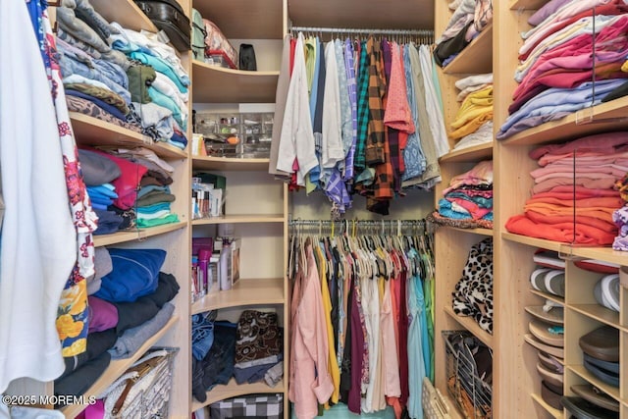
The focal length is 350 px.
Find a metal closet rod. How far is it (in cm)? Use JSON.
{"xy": [364, 30], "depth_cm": 187.5}
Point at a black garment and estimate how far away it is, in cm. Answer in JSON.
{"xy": [145, 304], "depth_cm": 130.3}
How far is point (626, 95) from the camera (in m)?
0.90
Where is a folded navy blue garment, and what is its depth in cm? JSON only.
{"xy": [131, 274], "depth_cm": 124.2}
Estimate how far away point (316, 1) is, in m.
1.81
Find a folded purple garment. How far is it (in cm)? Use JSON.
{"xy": [101, 314], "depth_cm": 109.4}
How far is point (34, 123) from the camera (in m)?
0.80
